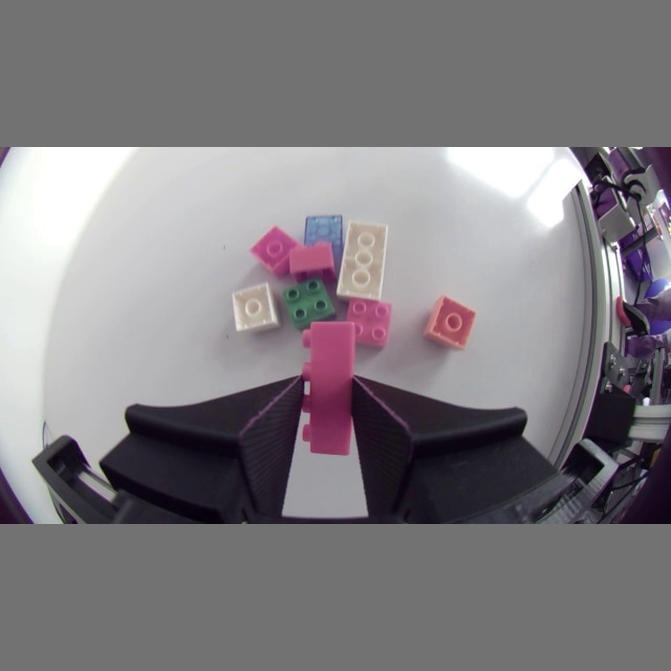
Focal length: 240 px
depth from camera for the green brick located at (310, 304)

17.3 centimeters

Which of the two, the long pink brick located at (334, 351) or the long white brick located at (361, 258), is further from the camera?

the long white brick

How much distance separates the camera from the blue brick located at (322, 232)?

18.6 centimeters

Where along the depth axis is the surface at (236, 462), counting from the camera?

4.1 centimeters

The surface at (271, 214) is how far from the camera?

21.7 centimeters

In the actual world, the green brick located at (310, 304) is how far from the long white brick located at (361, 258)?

5.2 centimeters

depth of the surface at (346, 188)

21.3 centimeters

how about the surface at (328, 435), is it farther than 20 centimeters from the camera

no

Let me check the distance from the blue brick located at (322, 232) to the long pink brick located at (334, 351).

11.4 centimeters

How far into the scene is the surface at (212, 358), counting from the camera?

19.5 centimeters

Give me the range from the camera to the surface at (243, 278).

20.6 centimeters

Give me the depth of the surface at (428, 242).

19.2 centimeters

